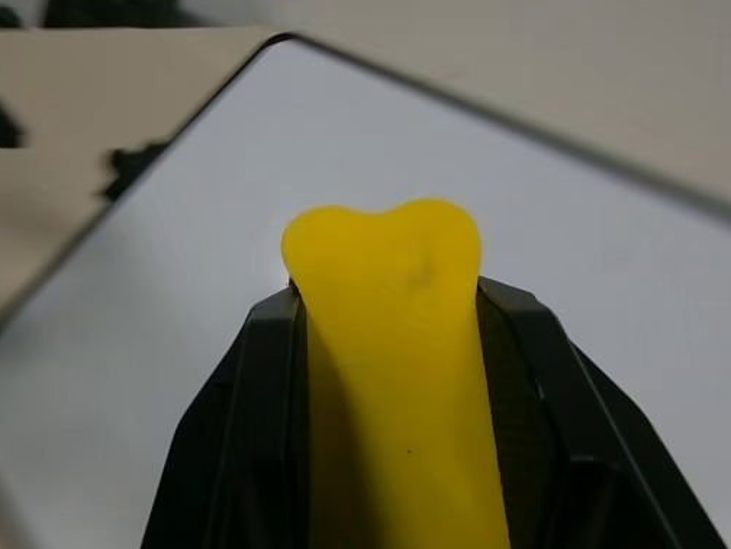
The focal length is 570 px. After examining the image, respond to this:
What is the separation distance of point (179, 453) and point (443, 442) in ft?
0.128

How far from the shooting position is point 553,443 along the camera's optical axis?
0.066 m

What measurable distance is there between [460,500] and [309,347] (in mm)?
31

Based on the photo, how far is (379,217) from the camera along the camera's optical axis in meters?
0.099

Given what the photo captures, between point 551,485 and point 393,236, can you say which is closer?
point 551,485

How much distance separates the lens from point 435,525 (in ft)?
0.264

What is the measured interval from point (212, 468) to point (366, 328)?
0.117ft

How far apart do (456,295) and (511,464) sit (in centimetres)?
2.8

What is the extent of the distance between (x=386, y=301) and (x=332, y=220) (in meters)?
0.018

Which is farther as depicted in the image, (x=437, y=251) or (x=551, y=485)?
(x=437, y=251)

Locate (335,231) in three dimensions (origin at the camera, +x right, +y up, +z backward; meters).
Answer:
(-0.005, 0.007, -0.099)

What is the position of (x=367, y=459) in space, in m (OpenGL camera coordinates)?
(0.000, -0.027, -0.085)

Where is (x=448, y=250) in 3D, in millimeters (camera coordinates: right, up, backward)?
(14, 4, -100)

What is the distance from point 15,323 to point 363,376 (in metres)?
0.160

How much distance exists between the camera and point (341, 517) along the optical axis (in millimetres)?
83

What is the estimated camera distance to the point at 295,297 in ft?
0.307

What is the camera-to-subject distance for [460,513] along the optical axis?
81 millimetres

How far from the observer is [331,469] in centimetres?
8.5

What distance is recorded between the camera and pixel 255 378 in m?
0.071

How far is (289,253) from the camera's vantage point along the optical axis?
97mm
